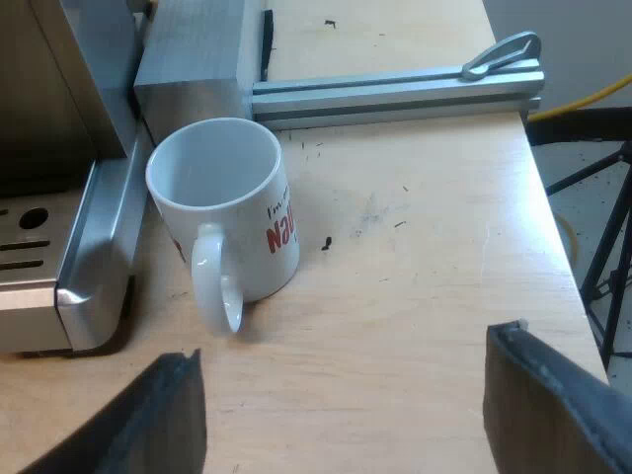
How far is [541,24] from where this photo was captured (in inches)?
50.75

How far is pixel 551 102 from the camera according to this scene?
143.9 centimetres

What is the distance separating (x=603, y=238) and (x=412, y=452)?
84.2 cm

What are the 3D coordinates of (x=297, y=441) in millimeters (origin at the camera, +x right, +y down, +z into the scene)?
(-16, 111, 345)

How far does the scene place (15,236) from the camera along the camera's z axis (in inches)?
15.25

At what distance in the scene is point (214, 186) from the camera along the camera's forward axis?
1.369 feet

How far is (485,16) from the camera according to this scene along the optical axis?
23.88 inches

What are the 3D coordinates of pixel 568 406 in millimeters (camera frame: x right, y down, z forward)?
(33, 22, 83)

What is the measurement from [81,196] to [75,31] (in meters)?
0.104

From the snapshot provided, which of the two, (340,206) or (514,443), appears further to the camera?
(340,206)

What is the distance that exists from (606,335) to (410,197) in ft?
2.630

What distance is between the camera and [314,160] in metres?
0.495

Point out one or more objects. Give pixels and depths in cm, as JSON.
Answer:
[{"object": "wooden table", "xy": [415, 257], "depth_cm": 42.2}, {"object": "metal block", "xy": [193, 69], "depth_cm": 45.0}, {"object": "mug", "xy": [228, 207], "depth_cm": 33.9}, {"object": "aluminium rail", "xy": [395, 89], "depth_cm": 49.5}]

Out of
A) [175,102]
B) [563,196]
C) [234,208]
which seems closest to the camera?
[234,208]

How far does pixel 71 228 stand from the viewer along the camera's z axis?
38.8 cm

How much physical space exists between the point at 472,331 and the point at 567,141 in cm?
131.5

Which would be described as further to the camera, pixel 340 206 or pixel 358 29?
pixel 358 29

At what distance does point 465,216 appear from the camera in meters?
0.441
